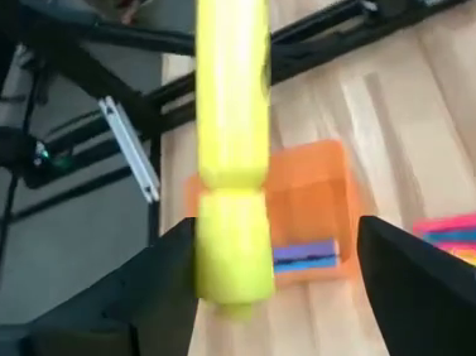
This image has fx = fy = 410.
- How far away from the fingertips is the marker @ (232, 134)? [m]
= 0.033
